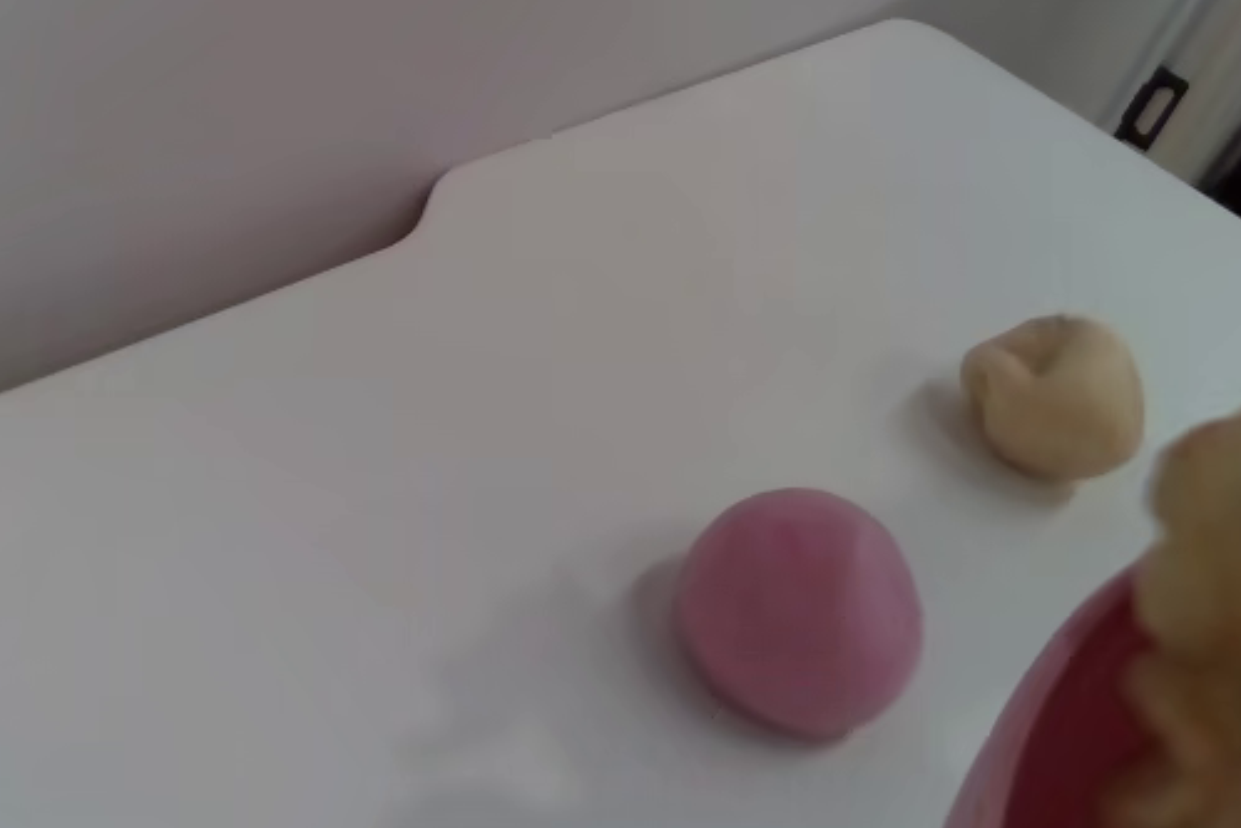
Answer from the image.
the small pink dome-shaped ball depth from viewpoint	15 inches
